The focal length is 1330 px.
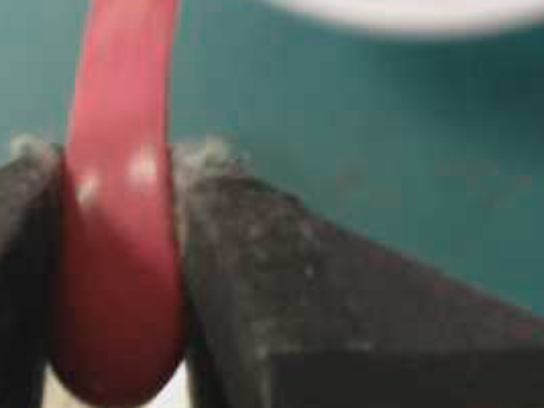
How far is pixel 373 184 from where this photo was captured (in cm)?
33.3

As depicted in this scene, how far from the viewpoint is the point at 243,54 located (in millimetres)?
351

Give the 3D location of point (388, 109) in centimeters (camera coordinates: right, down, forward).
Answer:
(2.9, -2.4, 33.8)

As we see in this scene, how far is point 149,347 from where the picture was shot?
15.1cm

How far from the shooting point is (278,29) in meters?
0.351

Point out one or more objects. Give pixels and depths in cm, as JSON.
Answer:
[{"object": "handle", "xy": [119, 235], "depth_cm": 15.6}]

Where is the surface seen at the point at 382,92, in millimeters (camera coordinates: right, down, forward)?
(28, -28, 340)

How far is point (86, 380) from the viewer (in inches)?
5.98

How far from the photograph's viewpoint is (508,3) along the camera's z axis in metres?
0.272

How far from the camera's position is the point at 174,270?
0.504ft

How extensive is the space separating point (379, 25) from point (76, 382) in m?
0.145

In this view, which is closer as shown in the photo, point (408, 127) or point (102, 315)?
point (102, 315)

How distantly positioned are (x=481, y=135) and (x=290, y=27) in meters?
0.058

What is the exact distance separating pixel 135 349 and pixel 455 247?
0.596ft

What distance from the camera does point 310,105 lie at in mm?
343
